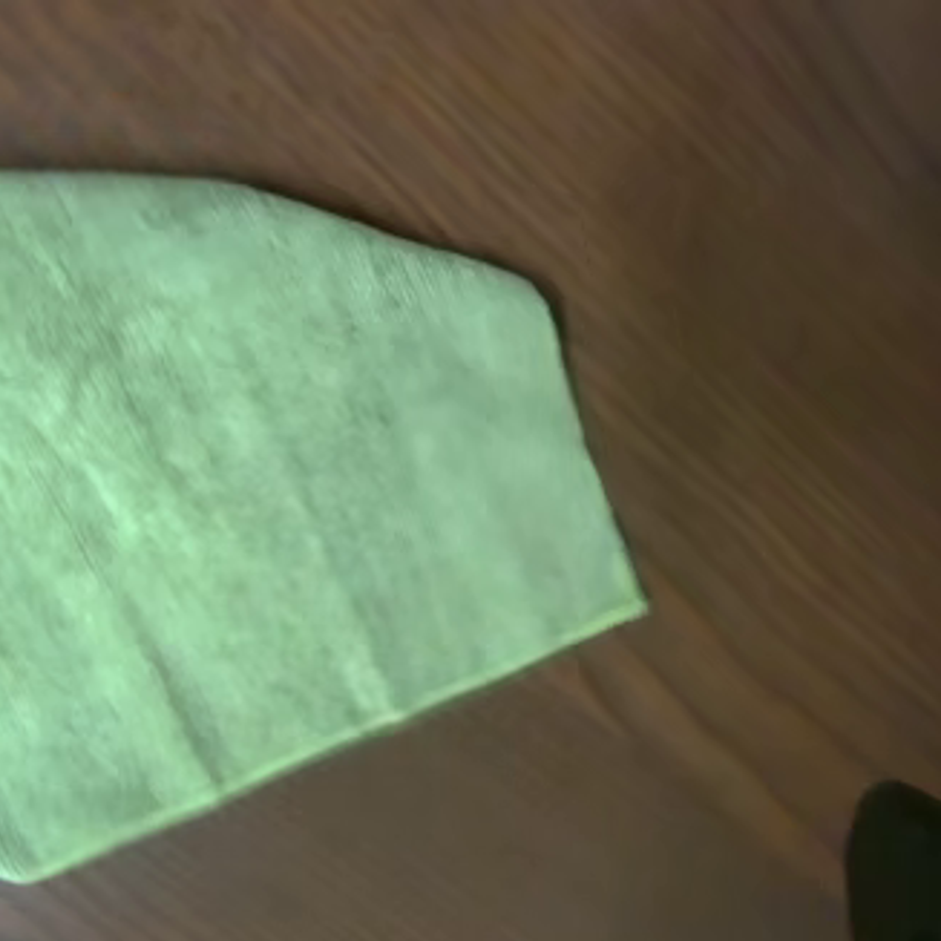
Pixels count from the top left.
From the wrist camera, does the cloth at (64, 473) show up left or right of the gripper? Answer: left
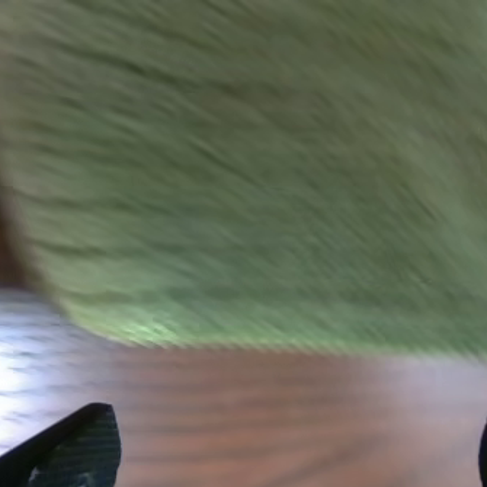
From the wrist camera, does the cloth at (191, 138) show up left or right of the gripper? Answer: left
